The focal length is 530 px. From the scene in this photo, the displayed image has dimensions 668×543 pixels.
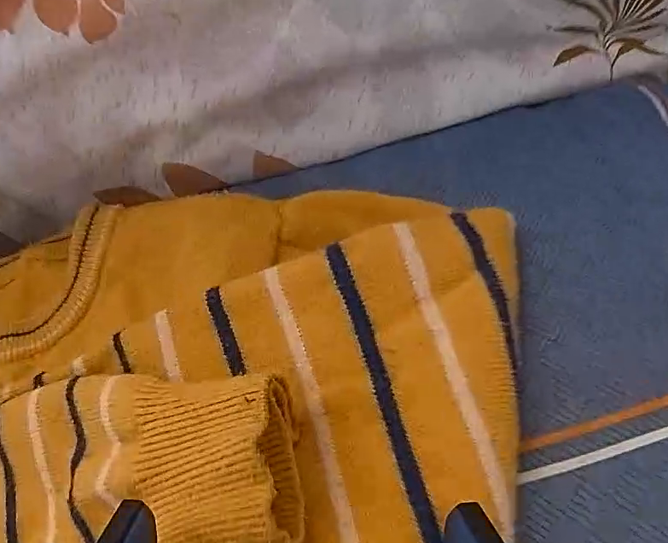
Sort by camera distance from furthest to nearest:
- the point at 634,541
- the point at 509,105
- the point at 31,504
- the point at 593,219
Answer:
the point at 509,105
the point at 593,219
the point at 31,504
the point at 634,541

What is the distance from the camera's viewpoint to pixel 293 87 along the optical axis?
20.5 cm

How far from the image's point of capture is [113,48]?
0.172 meters

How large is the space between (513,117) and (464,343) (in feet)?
0.424

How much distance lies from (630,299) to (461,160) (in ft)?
0.302

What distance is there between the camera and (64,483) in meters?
0.144

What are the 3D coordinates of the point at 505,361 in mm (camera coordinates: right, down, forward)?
(49, 24, 143)

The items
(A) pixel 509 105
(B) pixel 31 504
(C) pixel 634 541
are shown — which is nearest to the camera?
(C) pixel 634 541

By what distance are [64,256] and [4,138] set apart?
6.8 centimetres

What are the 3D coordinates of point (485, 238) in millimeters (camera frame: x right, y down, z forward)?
(49, -12, 166)

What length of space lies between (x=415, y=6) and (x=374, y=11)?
0.015 m

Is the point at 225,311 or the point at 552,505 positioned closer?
the point at 552,505

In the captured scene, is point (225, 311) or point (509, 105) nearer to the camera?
point (225, 311)

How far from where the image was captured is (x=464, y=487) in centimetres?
12.4

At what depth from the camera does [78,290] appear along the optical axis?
21.5 centimetres

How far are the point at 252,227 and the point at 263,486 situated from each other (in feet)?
0.349

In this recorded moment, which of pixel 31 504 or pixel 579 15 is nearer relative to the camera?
pixel 31 504

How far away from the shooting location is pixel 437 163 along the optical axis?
219 millimetres

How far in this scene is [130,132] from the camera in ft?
0.702

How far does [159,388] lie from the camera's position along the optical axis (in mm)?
142

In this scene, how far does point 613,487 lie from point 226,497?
10.9 centimetres

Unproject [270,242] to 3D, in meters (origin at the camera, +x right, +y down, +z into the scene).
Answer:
(-0.023, -0.011, 0.194)

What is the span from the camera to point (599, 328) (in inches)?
6.11
